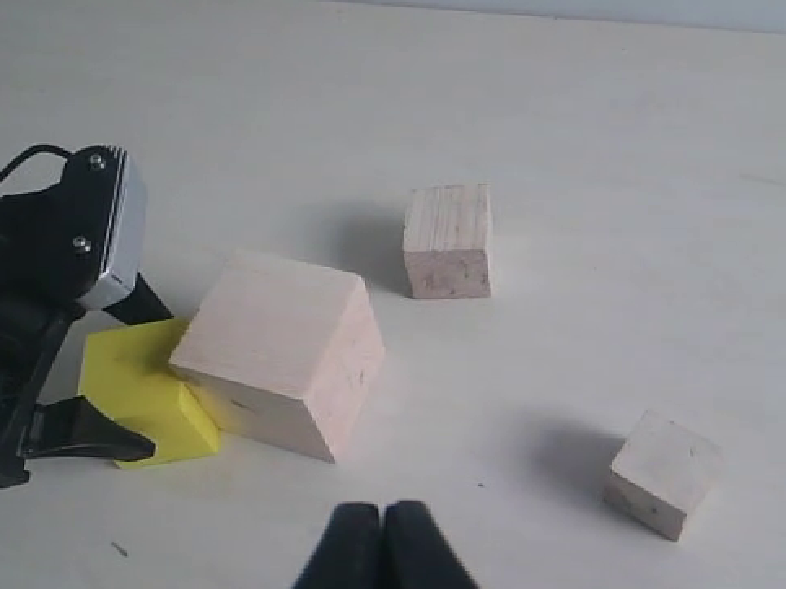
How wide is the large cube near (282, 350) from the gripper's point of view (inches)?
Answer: 4 inches
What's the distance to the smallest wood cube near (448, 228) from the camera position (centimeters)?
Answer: Maybe 47 centimeters.
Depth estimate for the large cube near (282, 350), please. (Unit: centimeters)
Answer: 41 centimeters from the camera.
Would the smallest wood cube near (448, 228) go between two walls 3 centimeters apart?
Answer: Nope.
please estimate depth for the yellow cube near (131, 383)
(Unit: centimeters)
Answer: Close to 44 centimeters.
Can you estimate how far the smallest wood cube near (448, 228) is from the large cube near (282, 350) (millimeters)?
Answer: The distance is about 132 millimeters.
